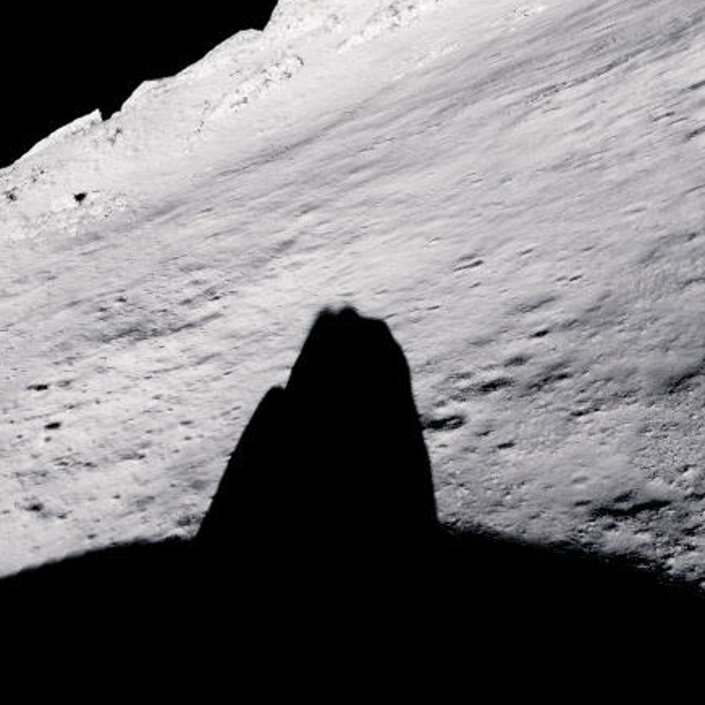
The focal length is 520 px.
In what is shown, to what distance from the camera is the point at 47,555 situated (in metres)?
12.4

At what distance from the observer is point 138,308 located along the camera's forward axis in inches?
907

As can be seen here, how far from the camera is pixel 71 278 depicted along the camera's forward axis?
99.1ft

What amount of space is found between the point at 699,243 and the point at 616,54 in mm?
16021

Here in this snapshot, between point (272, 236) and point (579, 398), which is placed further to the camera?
point (272, 236)

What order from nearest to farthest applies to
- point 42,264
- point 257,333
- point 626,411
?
point 626,411, point 257,333, point 42,264

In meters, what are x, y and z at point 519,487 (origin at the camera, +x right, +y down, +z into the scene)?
(2.59, 2.07, 8.89)

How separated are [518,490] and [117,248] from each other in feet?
103

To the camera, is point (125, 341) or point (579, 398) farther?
point (125, 341)

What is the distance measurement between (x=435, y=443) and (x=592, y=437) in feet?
9.21

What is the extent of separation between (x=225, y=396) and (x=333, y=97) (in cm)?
4044

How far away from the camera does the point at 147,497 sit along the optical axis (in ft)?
42.4

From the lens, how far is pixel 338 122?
40267mm

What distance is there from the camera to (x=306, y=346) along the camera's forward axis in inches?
631

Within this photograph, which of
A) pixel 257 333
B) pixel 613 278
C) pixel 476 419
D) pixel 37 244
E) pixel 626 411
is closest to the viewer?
pixel 626 411

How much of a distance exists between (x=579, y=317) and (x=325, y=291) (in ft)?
29.3

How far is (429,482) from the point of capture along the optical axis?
9.92 metres

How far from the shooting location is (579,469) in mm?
8612

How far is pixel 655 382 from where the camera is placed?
30.2 feet

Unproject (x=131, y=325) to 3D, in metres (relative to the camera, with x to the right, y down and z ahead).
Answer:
(-9.71, -1.18, 21.81)

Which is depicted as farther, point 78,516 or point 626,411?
point 78,516

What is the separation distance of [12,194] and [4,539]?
47663 millimetres

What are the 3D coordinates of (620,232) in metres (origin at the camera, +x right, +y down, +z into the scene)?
(6.41, -2.98, 13.06)
